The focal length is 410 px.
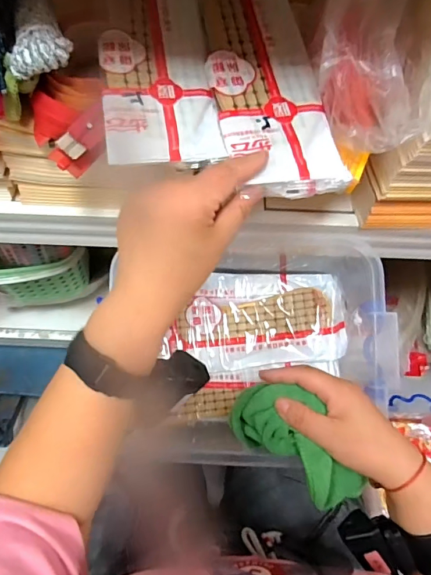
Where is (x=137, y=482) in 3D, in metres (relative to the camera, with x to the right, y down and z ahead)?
(-0.097, 0.242, 0.496)

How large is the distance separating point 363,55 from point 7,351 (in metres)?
0.846

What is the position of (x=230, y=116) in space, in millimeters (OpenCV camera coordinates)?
(10, -136, 338)

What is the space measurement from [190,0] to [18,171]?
224mm

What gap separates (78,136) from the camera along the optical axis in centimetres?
33.2

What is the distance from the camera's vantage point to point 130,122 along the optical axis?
31.7 centimetres

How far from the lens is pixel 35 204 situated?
1.441ft

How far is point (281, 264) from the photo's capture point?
58.6cm

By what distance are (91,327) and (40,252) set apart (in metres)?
0.375

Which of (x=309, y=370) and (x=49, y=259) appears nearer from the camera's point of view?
(x=309, y=370)

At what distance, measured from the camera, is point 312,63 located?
14.32 inches

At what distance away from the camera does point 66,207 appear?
1.451 ft

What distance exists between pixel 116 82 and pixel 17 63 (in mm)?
74

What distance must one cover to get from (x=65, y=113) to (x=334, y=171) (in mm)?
228

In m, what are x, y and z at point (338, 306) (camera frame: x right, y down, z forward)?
(0.157, 0.026, 0.551)

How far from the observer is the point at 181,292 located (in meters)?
0.292

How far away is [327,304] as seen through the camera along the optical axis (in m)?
0.561

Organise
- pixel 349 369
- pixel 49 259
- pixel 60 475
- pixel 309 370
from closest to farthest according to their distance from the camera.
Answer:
pixel 60 475, pixel 309 370, pixel 349 369, pixel 49 259

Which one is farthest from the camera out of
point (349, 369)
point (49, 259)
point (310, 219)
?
point (49, 259)

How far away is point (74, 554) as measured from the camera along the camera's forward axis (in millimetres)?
272

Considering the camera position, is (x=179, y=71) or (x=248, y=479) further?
(x=248, y=479)

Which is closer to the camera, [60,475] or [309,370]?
[60,475]

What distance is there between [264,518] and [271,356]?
200mm
